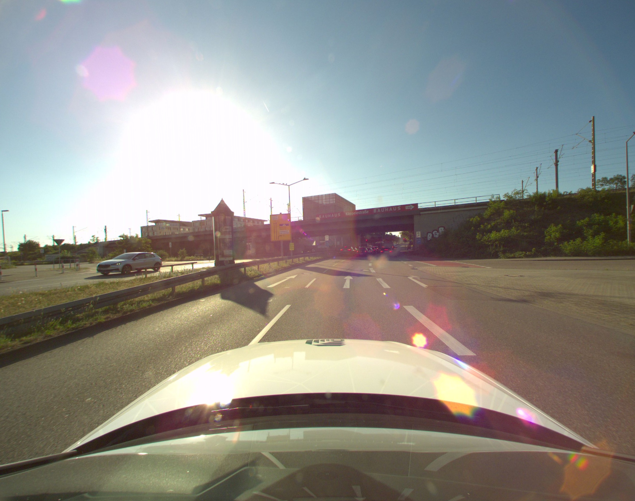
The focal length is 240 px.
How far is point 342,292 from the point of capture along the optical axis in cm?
836

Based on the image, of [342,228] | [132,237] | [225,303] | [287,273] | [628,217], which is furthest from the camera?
[132,237]

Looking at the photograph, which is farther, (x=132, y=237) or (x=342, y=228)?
(x=132, y=237)

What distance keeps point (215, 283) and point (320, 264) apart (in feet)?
45.7

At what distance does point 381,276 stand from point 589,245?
19.0m

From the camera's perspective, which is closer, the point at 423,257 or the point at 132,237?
the point at 423,257

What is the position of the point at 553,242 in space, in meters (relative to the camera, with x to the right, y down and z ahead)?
(20.81, -0.62, 21.37)

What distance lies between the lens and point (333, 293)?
8293 millimetres

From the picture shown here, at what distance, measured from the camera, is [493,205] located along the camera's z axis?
29.4 metres

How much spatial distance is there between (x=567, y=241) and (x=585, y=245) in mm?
2947

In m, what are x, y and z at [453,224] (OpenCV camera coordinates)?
(18.87, -3.49, 34.20)

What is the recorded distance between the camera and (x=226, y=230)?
1837cm

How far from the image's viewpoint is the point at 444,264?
1943cm

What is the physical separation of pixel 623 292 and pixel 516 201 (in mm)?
27735

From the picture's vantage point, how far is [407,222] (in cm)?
3904

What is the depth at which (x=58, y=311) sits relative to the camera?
4.78m

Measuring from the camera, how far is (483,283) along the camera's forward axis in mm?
9448

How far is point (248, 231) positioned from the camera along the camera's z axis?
5627 centimetres

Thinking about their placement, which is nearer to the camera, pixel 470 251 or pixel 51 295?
pixel 51 295

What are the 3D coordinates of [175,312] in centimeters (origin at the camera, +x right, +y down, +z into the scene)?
(-363, 156, 589)

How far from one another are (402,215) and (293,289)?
3209 centimetres

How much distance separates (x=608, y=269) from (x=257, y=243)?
5313 centimetres

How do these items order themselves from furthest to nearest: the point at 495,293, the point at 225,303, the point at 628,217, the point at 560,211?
the point at 560,211 → the point at 628,217 → the point at 495,293 → the point at 225,303
